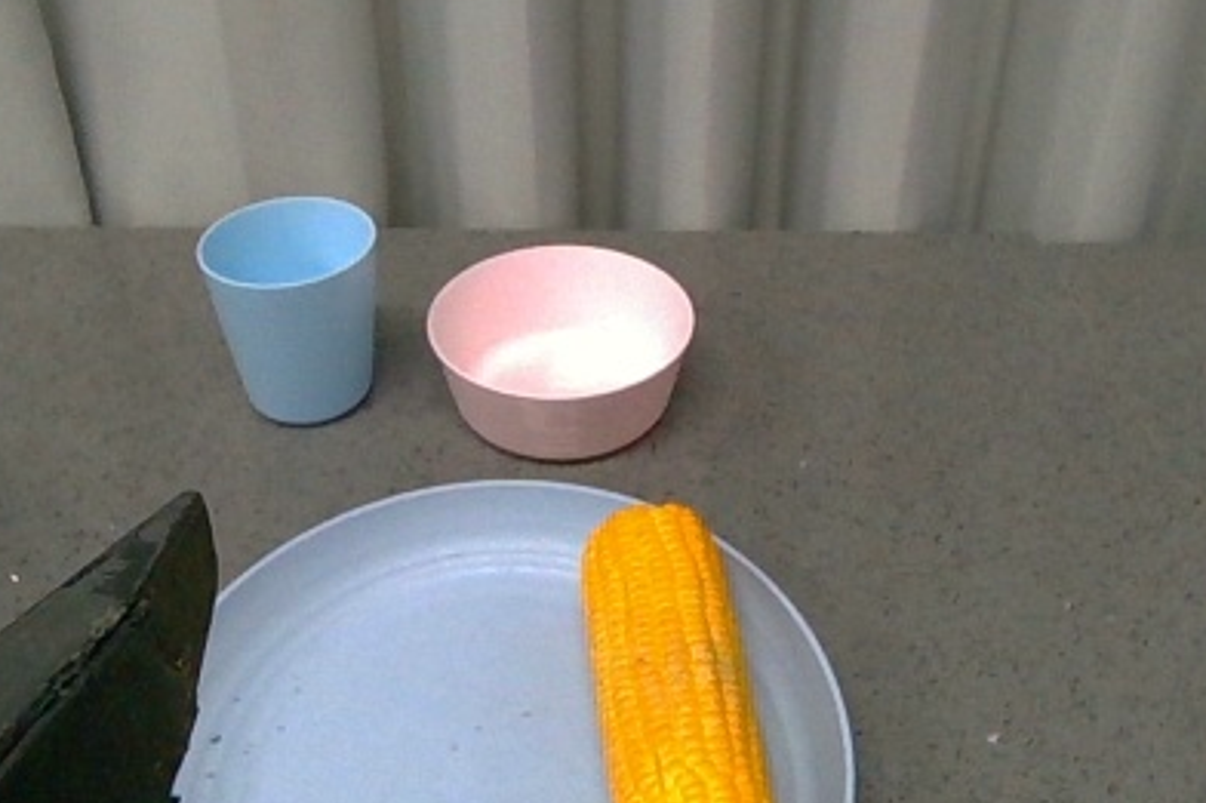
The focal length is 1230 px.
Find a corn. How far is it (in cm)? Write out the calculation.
Pixel: (672, 681)
Opposite edges: (604, 753), (759, 727)
Apparent size = sqrt((759 - 604)^2 + (753 - 727)^2) = 157 px
True size: about 4.6 cm
Distance from the camera = focal length * true size / apparent size = 1230 * 4.6 / 157 = 36.0 cm
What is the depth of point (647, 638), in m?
0.380
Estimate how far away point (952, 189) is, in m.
0.719
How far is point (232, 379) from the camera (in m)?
0.584
